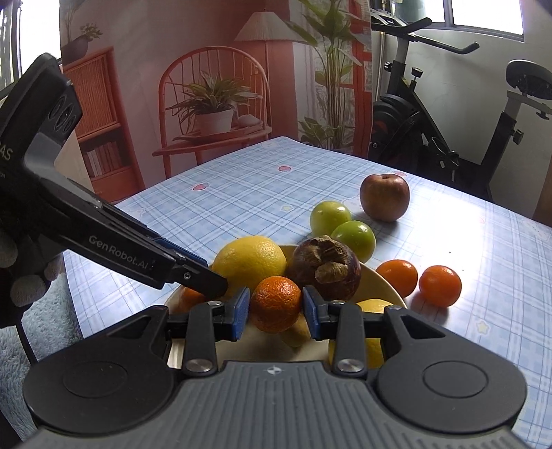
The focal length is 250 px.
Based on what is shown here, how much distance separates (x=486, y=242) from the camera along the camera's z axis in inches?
9.91

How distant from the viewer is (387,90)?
3.366ft

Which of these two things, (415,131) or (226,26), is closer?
(226,26)

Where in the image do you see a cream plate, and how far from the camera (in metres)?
[381, 282], 0.196 metres

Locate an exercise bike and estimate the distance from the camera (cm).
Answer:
[424, 117], 89.1 cm

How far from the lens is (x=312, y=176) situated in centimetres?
44.4

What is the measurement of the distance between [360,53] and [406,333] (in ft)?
3.91

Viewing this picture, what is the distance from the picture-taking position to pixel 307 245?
0.625ft

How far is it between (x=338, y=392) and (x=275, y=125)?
3.335 ft

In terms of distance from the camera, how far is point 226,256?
19.9 cm

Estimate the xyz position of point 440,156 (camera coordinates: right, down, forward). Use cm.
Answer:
(55.9, -23.8, 69.8)

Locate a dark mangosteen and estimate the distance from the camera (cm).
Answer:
(324,265), 17.6 cm

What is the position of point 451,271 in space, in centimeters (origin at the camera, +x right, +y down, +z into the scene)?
(15.9, 3.8, 18.5)

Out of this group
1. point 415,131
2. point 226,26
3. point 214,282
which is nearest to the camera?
point 214,282

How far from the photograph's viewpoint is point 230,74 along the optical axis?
0.80 m

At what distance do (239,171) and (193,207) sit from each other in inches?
5.64

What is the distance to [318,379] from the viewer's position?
0.05m

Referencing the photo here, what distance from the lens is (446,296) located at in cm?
17.8

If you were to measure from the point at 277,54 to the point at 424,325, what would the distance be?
1005 millimetres
